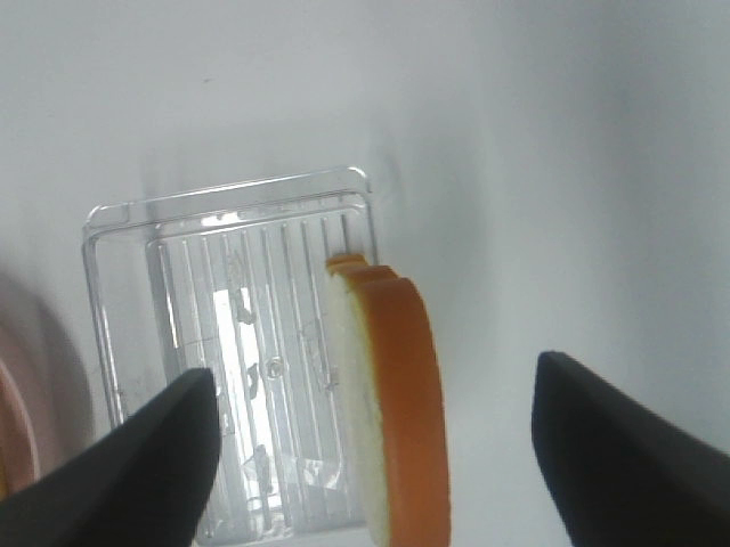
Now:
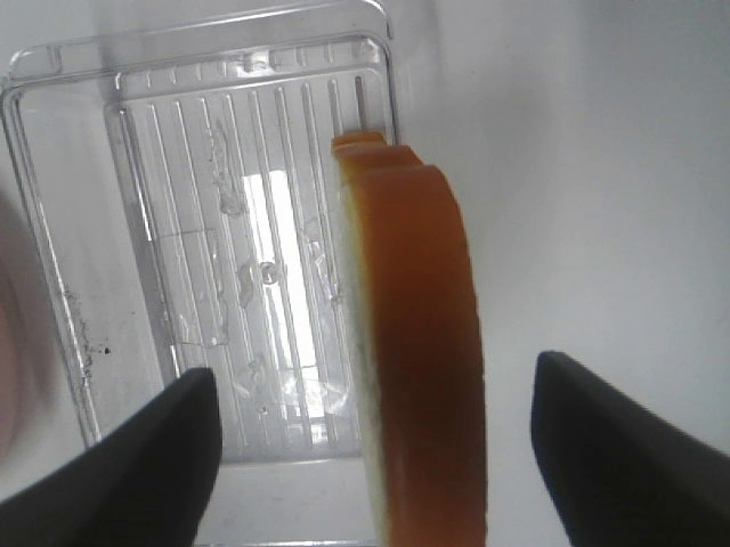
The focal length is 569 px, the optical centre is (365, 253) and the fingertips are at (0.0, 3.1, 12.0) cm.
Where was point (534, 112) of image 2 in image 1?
[476, 234]
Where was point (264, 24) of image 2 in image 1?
[273, 186]
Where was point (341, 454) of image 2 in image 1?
[336, 526]
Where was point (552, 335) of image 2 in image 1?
[498, 409]
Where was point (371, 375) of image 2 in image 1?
[373, 409]
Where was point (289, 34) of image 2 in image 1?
[292, 191]
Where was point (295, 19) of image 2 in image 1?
[297, 181]
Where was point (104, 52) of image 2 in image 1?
[151, 208]
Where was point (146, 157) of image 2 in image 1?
[177, 281]
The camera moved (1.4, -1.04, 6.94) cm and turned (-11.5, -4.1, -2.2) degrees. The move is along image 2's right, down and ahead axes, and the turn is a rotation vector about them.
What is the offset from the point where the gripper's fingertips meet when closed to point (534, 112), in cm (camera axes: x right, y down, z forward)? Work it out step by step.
Match in image 1: (476, 234)
Lens distortion: small, but the point shifts too little to triangulate reliably
Depth by eye ≈ 22.0 cm
Right of the camera = (x - centre x) · depth / focal length = (534 - 365) · 22.0 / 569 = 6.5 cm
Down from the camera = (y - centre y) · depth / focal length = (112 - 253) · 22.0 / 569 = -5.5 cm
From the fingertips = (right, down, depth) - fingertips = (6.5, -5.5, 22.0) - (0.0, 3.1, 12.0) = (6.5, -8.6, 10.0) cm
Between the fingers? no
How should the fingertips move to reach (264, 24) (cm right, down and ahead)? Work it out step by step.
Match in image 1: (273, 186)
Lens distortion: small
Without the rotation = (273, 186) rotated by (11.5, 4.1, 2.2) degrees = (316, 64)
Shift in x = 316 - 264 = 52 px
Pixels from centre = 316 - 365 = -49 px
Depth = (focal length · move right - pixels from centre · move ahead) / shift = (569 · 1.4 - (-49) · 6.94) / 52 = (796.6 - (-340.06)) / 52 = 1136.66 / 52 = 21.9 cm
Right of the camera = (x - centre x) · depth / focal length = (264 - 365) · 21.9 / 569 = -3.9 cm
Down from the camera = (y - centre y) · depth / focal length = (24 - 253) · 21.9 / 569 = -8.8 cm
From the fingertips = (right, down, depth) - fingertips = (-3.9, -8.8, 21.9) - (0.0, 3.1, 12.0) = (-3.9, -11.9, 9.9) cm
Between the fingers? no
